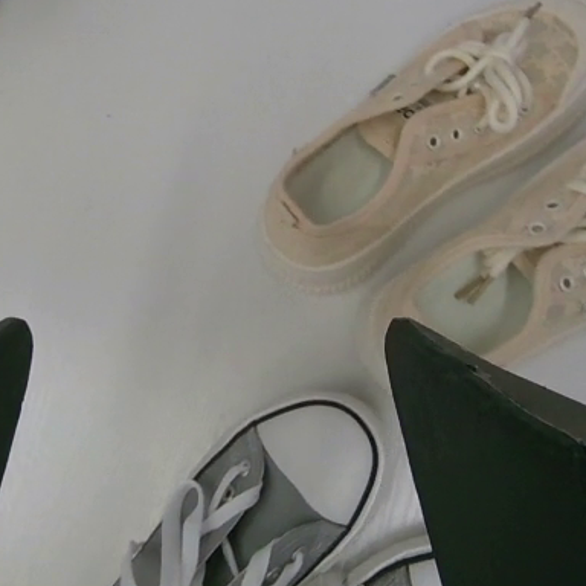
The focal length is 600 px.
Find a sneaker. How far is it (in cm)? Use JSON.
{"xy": [508, 78], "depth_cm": 29.9}
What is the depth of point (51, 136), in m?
0.46
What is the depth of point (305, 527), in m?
0.31
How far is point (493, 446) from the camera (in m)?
0.09
